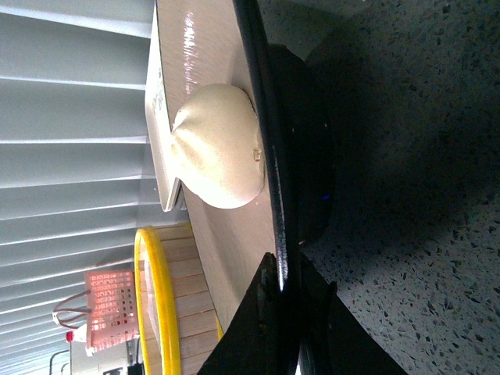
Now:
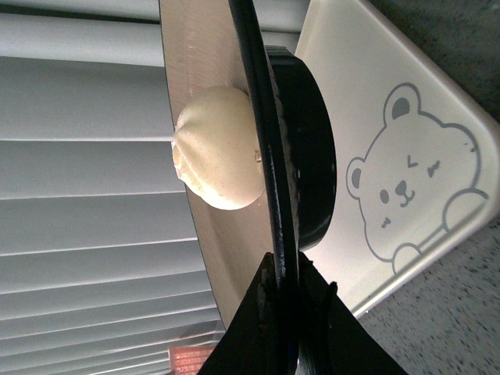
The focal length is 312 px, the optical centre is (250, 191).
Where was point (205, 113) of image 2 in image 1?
moved
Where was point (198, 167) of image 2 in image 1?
moved
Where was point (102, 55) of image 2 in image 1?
out of view
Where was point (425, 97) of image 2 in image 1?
out of view
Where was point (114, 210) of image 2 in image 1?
[9, 104]
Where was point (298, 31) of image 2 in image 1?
out of view
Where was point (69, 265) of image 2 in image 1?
out of view
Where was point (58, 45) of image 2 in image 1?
out of view
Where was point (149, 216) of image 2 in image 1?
[48, 113]
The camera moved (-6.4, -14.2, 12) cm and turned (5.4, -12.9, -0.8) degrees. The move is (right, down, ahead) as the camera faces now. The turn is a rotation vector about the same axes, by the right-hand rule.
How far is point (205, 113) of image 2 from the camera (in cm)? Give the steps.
Same point in image 1: it moved, so can't triangulate
Depth by eye ≈ 14.4 cm
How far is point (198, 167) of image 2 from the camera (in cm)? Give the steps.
Same point in image 1: it moved, so can't triangulate
Depth by eye ≈ 14.6 cm
